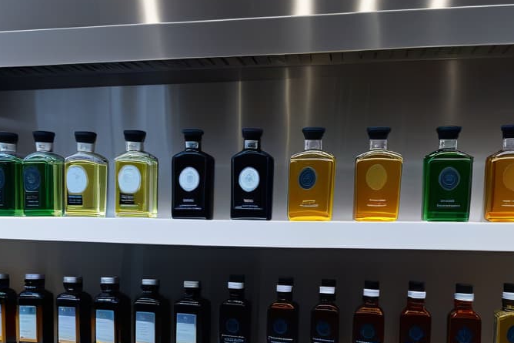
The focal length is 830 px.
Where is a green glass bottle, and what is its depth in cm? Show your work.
Pixel: (447, 179)
Opposite edges: (445, 220), (449, 126)
Apparent span = sqrt((449 - 445)^2 + (220 - 126)^2) = 94 px
Actual span: about 13.8 cm
Distance = focal length * actual span / apparent span = 830 * 13.8 / 94 = 121.9 cm
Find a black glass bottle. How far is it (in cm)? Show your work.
Pixel: (251, 179)
Opposite edges: (251, 128), (251, 218)
Apparent span = 218 - 128 = 90 px
Actual span: about 13.9 cm
Distance = focal length * actual span / apparent span = 830 * 13.9 / 90 = 128.2 cm
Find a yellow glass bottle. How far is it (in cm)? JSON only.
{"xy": [510, 179], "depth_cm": 121.2}
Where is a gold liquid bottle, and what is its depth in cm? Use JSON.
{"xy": [512, 337], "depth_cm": 127.1}
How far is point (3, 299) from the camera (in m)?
1.435
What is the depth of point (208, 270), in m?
1.496
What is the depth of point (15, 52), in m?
1.286
